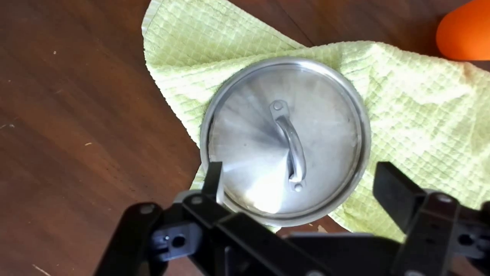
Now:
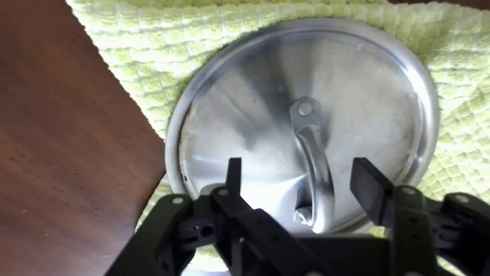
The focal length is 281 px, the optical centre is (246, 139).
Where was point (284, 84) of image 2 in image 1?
[261, 95]
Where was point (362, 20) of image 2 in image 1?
[294, 56]
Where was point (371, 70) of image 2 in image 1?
[309, 81]
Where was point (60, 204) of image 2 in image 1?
[132, 201]
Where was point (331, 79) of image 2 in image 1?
[287, 89]
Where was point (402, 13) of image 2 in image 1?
[314, 50]
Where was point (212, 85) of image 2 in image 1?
[224, 103]
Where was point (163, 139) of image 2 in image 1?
[196, 143]
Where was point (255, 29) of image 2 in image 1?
[239, 69]
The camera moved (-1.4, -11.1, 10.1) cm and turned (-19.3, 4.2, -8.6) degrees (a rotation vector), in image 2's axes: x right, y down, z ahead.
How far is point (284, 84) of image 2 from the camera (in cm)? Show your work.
In image 1: (261, 95)
Lens distortion: small
Without the rotation = (261, 95) rotated by (19.3, -4.2, 8.6) degrees = (256, -9)
Parallax in y = -9 − 84 = -93 px
Pixels from centre = -9 − 139 = -148 px
Depth = (focal length × move down − pixels from centre × move ahead) / parallax = (281 × (-11.1) − (-148) × 10.1) / (-93) = (-3119.1 − (-1494.8)) / (-93) = -1624.3 / (-93) = 17.5 cm
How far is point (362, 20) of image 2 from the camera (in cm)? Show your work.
In image 1: (294, 56)
Lens distortion: small
Without the rotation = (294, 56) rotated by (19.3, -4.2, 8.6) degrees = (301, -52)
Parallax in y = -52 − 20 = -72 px
Pixels from centre = -52 − 139 = -191 px
Depth = (focal length × move down − pixels from centre × move ahead) / parallax = (281 × (-11.1) − (-191) × 10.1) / (-72) = (-3119.1 − (-1929.1)) / (-72) = -1190 / (-72) = 16.5 cm
